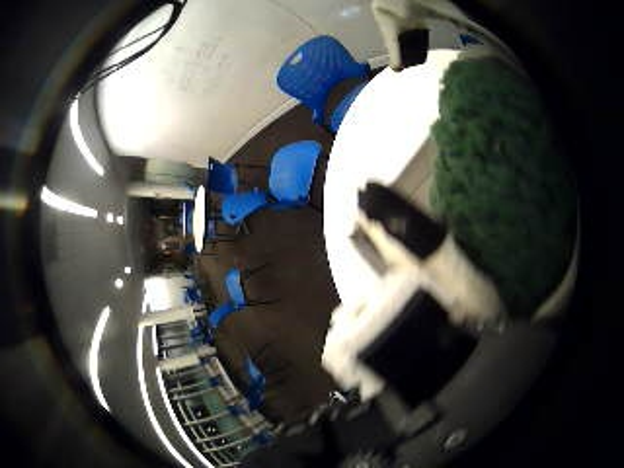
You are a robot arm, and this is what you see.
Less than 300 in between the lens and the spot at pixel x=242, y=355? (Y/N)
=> Y
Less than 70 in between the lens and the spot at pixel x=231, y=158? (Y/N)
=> N
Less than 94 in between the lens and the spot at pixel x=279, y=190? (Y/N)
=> Y
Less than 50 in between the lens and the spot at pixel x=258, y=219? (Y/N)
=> N
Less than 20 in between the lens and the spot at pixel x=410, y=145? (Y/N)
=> Y
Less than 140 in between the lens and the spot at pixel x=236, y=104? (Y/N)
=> Y
